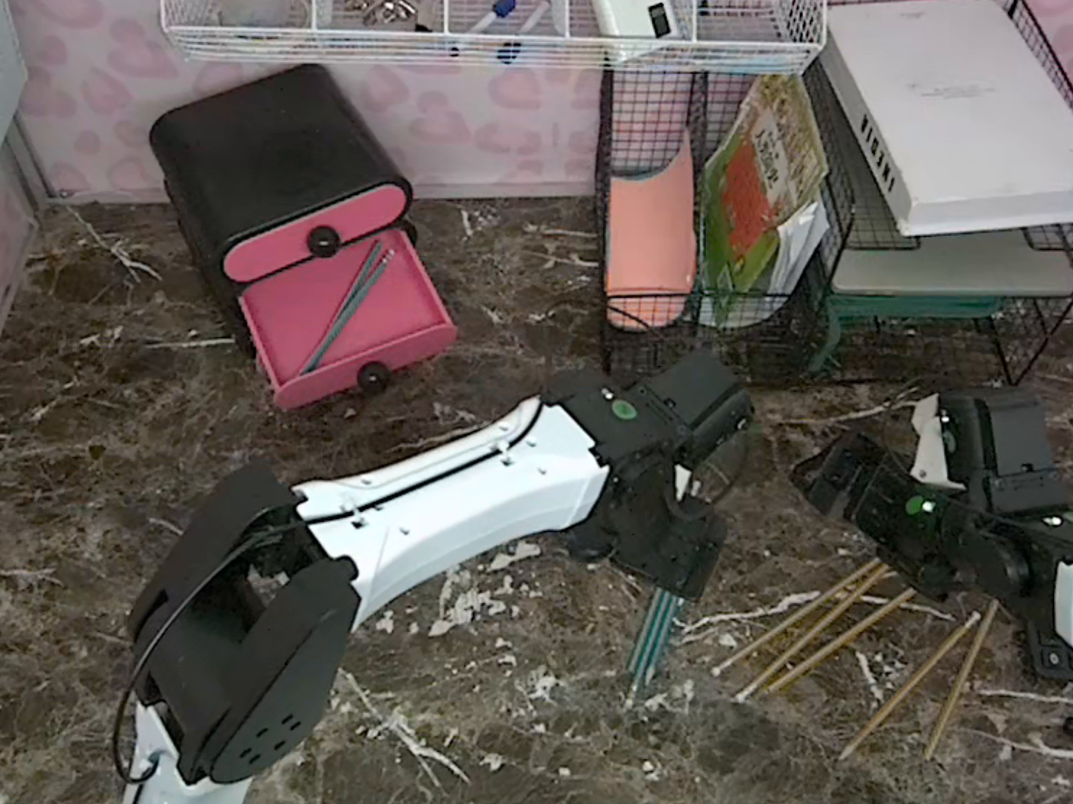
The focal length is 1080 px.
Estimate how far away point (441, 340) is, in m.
0.999
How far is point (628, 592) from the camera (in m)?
0.933
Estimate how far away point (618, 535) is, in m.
0.741
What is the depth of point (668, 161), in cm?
121.7
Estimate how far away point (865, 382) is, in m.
1.061
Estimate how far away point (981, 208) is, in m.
0.904
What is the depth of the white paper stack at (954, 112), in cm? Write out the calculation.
Endpoints: (837, 123), (1071, 102)
Real size ≈ 20.0 cm
Size in pixels = sqrt((1071 - 837)^2 + (123 - 102)^2) = 235 px
Depth = focal length * real size / size in pixels = 1080 * 20.0 / 235 = 91.9 cm
